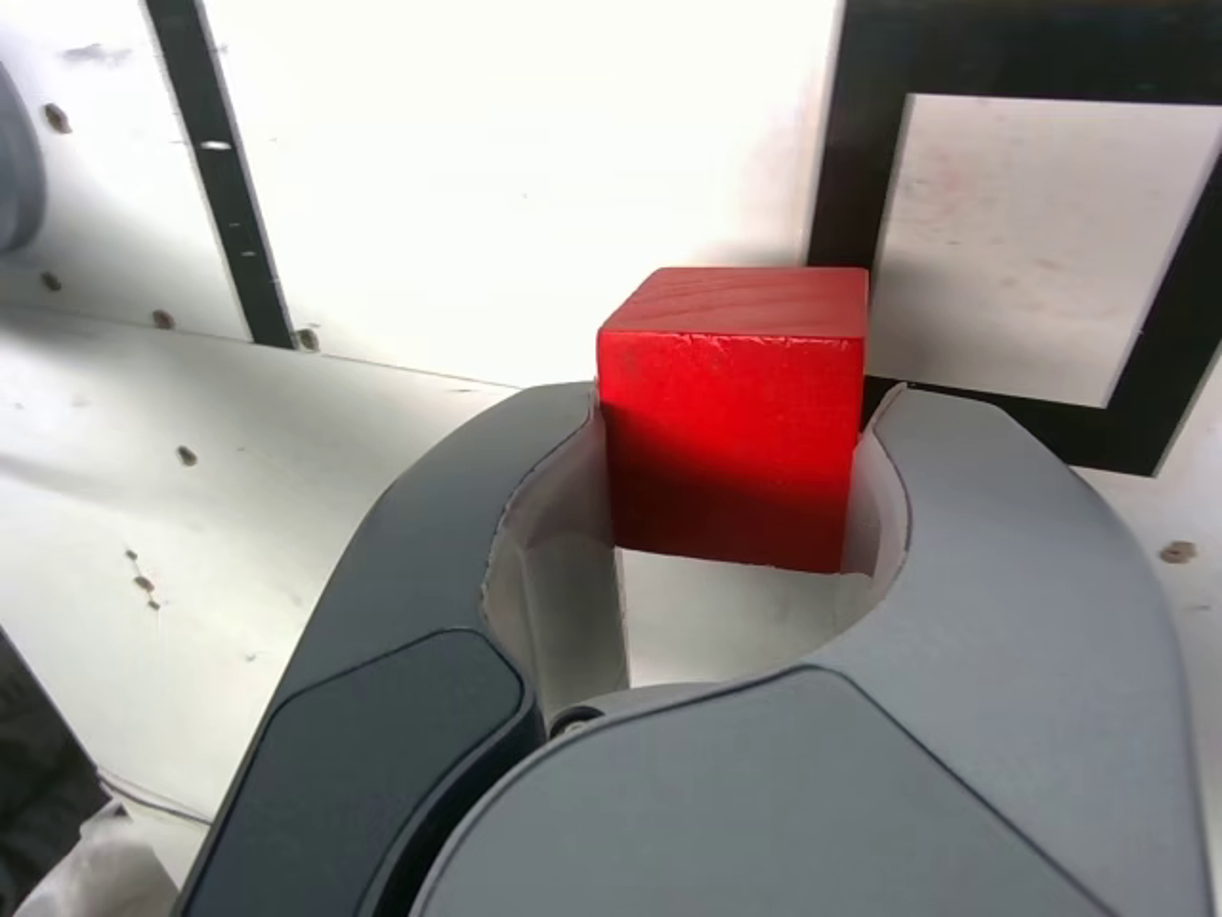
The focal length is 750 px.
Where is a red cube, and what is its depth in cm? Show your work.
Position in the image: (732, 367)
Endpoints: (602, 408), (857, 421)
Size in the image = sqrt((857 - 602)^2 + (421 - 408)^2) = 255 px
True size ≈ 3.9 cm
Depth = focal length * true size / size in the image = 750 * 3.9 / 255 = 11.5 cm
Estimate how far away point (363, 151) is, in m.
0.213
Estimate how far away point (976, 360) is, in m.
0.191
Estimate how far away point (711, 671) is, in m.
0.288
